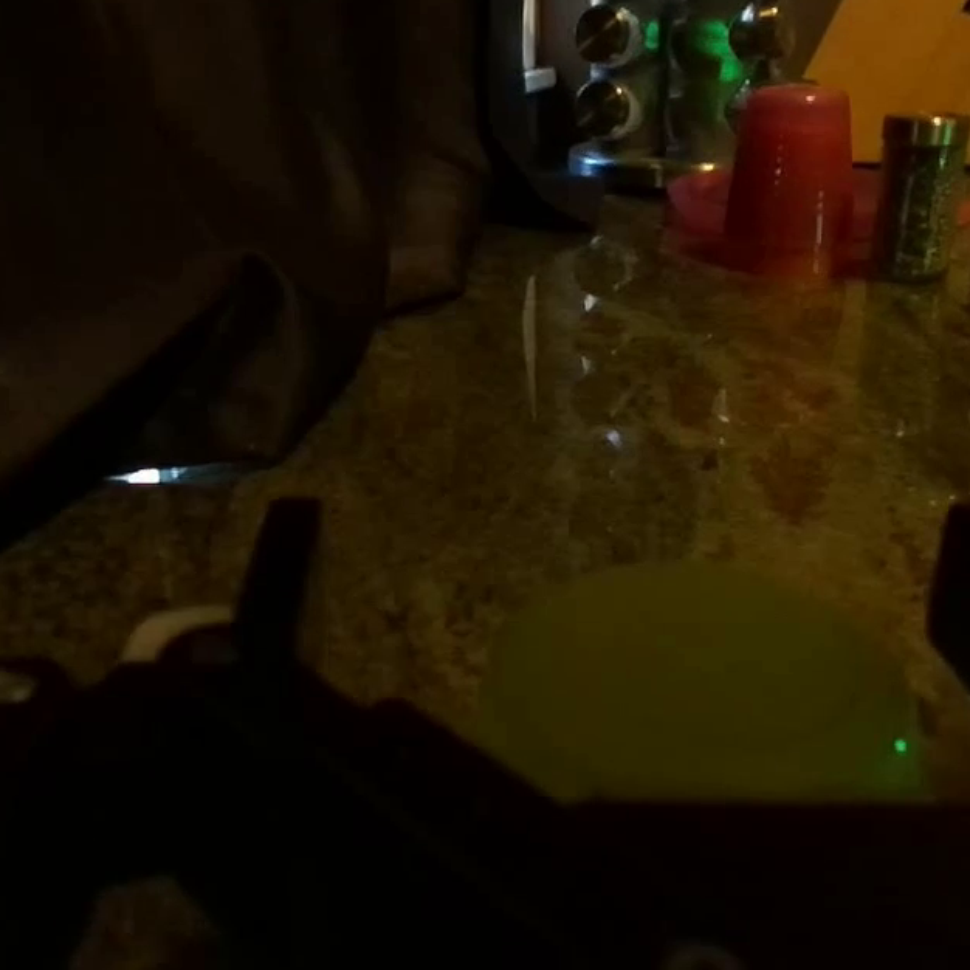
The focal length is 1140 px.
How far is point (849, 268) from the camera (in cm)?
67.2
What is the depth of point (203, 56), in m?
0.564
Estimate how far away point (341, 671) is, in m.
0.304
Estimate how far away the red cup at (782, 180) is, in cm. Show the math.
Physical size ≈ 7.0 cm
Edges: (729, 177), (853, 184)
Apparent size = √((853 − 729)² + (184 − 177)²) = 124 px
Depth = focal length × physical size / apparent size = 1140 × 7.0 / 124 = 64.4 cm
